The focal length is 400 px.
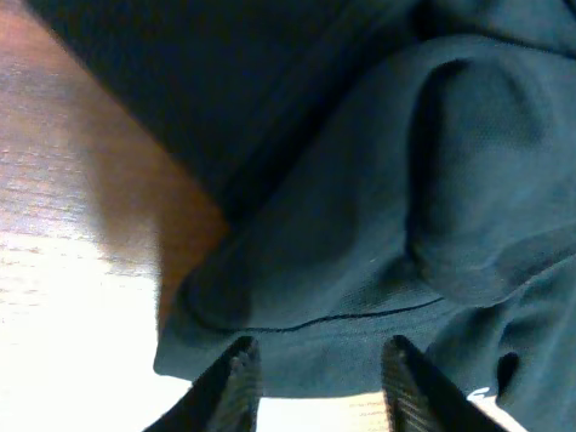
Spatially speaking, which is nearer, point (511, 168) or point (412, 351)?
point (412, 351)

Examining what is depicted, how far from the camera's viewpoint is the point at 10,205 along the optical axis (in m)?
0.115

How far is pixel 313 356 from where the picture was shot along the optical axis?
13.9 centimetres

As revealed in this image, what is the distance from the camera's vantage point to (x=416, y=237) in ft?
0.419

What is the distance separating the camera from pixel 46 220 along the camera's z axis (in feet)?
0.389

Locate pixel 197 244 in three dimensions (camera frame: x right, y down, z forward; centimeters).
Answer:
(-2.9, 0.9, 13.2)

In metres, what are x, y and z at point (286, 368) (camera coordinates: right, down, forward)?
(0.000, 0.053, 0.138)

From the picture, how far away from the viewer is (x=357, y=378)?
14.8cm

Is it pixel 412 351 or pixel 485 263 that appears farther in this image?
pixel 485 263

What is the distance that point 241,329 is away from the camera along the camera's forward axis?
0.407 ft

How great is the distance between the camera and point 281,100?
0.410 ft

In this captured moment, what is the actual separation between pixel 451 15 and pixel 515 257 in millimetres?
93

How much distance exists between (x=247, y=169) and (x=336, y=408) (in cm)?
10.4

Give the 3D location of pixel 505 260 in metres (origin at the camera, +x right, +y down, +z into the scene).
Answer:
(0.083, 0.017, 0.143)

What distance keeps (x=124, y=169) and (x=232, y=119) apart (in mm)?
35

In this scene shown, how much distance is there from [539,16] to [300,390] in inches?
6.63

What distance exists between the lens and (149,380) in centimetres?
13.5

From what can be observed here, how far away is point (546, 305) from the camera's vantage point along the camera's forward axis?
17.3cm

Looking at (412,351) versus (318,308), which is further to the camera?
(318,308)

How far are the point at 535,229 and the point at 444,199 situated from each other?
55 mm
